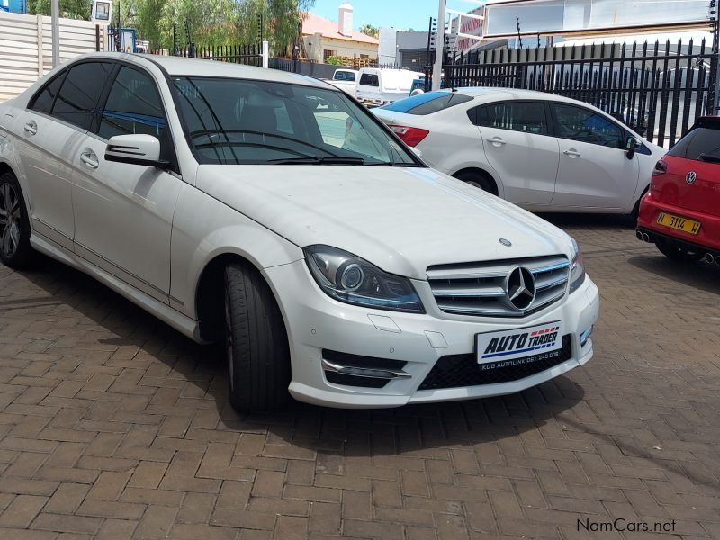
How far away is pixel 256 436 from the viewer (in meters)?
3.83

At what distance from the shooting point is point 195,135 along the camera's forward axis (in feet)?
14.9

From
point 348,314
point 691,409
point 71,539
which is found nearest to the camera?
point 71,539

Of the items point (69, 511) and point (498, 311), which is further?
point (498, 311)

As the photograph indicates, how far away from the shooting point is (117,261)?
15.7 feet

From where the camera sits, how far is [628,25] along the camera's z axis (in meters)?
22.6

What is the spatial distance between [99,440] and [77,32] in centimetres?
2504

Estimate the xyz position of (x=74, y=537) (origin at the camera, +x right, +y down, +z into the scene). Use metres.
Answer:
(-1.00, 0.94, 2.95)

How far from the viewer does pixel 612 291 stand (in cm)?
715

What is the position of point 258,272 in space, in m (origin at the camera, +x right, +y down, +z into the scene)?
(-0.46, 0.01, 3.83)

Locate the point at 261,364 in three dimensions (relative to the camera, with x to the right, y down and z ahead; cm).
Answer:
(-44, 42, 373)

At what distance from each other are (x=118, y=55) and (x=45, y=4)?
49.9 m

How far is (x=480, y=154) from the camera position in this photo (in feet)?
31.0

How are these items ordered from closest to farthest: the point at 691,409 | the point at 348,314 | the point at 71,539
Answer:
the point at 71,539
the point at 348,314
the point at 691,409

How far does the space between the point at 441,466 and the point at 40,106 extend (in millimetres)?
3939

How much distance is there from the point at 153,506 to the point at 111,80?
10.0 ft

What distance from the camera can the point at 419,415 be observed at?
4191 millimetres

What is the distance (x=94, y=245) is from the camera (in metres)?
5.00

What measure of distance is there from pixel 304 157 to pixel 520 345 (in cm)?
172

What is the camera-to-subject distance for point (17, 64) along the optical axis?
24.5m

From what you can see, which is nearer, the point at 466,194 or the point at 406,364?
the point at 406,364

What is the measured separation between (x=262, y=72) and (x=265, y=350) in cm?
233
